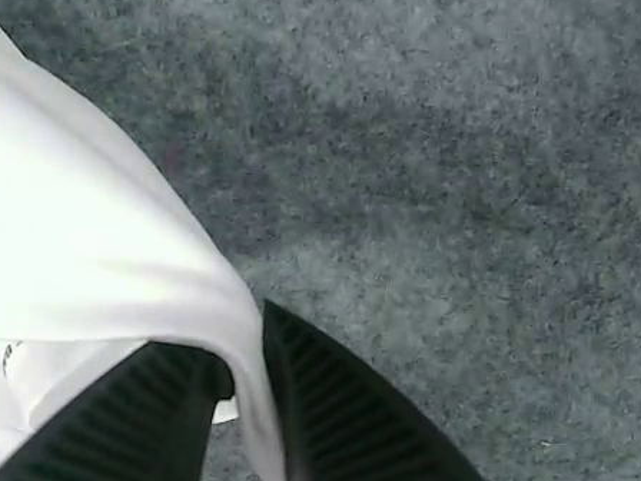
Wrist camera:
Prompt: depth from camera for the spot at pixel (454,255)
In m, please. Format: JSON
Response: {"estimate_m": 0.234}

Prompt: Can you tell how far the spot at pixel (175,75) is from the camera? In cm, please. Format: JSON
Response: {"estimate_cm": 20.1}

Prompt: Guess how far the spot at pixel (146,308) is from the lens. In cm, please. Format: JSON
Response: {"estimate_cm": 12.8}

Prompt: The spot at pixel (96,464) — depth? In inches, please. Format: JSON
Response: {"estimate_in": 3.4}

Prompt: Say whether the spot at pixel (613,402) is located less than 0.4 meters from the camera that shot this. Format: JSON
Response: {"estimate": true}

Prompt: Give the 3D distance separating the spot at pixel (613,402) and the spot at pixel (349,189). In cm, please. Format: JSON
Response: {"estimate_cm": 13.8}

